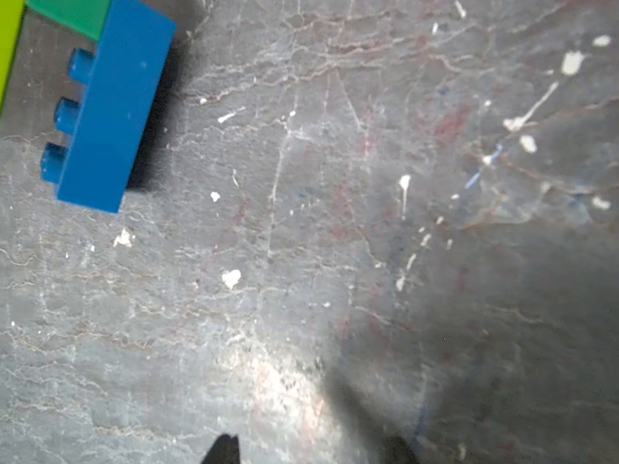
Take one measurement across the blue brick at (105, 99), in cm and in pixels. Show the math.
Physical size ~ 6.1 cm
Endpoints: (74, 203), (136, 0)
Size in pixels = sqrt((136 - 74)**2 + (203 - 0)**2) = 212 px
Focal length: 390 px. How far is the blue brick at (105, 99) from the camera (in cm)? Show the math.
Distance from the camera = focal length * physical size / size in pixels = 390 * 6.1 / 212 = 11.2 cm
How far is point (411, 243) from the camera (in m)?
0.11
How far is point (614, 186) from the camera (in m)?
0.09
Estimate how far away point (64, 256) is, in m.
0.16
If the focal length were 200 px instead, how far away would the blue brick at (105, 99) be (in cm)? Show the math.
Distance from the camera = focal length * physical size / size in pixels = 200 * 6.1 / 212 = 5.8 cm
